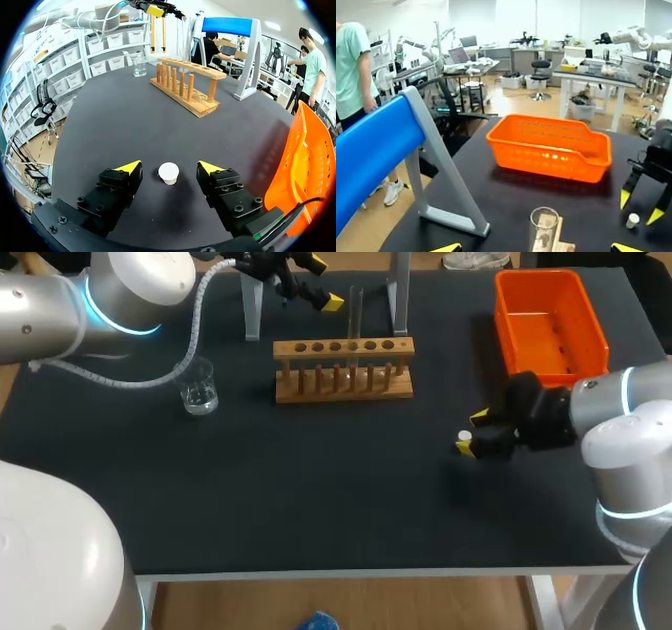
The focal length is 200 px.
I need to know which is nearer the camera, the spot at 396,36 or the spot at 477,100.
spot at 477,100
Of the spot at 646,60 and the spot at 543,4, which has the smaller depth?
spot at 646,60
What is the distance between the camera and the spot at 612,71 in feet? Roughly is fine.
5
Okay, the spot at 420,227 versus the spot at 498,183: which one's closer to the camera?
spot at 420,227
